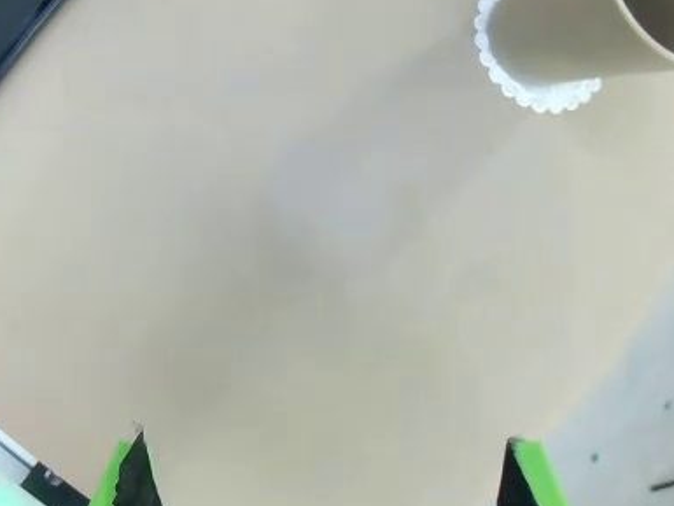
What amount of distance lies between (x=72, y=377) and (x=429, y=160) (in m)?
0.26

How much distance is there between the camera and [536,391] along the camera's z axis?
0.41m

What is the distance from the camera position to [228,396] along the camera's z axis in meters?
0.38

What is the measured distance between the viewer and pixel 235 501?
0.39 meters

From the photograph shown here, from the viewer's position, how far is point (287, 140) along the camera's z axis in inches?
14.48

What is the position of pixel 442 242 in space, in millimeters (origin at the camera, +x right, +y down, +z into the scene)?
(65, -7, 388)

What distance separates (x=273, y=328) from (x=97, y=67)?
189 mm

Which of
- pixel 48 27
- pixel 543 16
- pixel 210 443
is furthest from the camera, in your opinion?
pixel 210 443

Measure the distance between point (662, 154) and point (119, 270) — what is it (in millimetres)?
368

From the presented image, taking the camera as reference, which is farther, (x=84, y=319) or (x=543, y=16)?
(x=84, y=319)

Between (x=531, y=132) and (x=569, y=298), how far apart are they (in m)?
0.11

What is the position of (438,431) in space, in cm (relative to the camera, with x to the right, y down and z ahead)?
(6.7, 11.7, 40.2)

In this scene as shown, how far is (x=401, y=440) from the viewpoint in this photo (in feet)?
1.31

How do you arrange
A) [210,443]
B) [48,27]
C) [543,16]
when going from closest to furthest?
[543,16] < [48,27] < [210,443]

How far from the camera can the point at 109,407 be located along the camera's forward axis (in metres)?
0.37

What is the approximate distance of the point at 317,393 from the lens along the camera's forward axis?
0.39 metres

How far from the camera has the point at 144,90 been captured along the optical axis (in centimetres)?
35.2

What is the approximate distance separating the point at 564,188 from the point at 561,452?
1257 mm

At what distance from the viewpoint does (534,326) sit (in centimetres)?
40.3

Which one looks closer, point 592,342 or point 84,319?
point 84,319

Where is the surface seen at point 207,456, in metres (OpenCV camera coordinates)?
(-0.082, 0.128, 0.382)

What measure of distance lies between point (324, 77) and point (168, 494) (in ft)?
0.92

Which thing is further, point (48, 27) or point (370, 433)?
point (370, 433)
